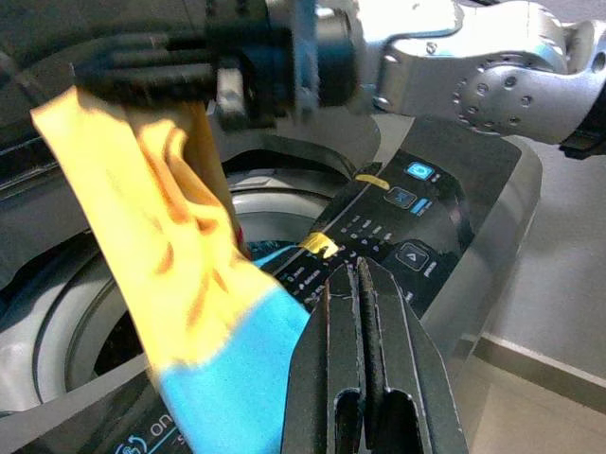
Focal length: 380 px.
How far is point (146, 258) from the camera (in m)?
0.172
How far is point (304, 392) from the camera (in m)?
0.069
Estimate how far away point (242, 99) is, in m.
0.179
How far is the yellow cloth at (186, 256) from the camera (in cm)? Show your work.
Physical size ≈ 12.4 cm
Edges: (113, 105), (226, 339)
Size in the image = √((226 - 113)² + (339 - 105)²) = 260 px
Distance = focal length · physical size / size in the image = 380 · 12.4 / 260 = 18.1 cm
